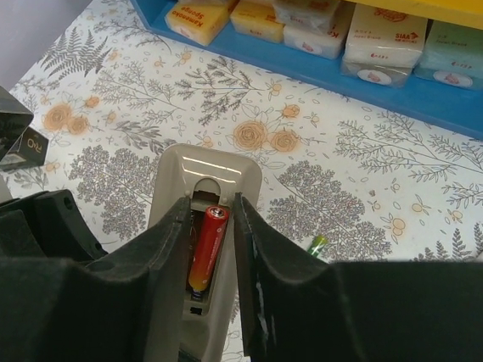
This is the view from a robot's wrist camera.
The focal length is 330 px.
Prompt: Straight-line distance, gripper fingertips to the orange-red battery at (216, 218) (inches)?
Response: 0.3

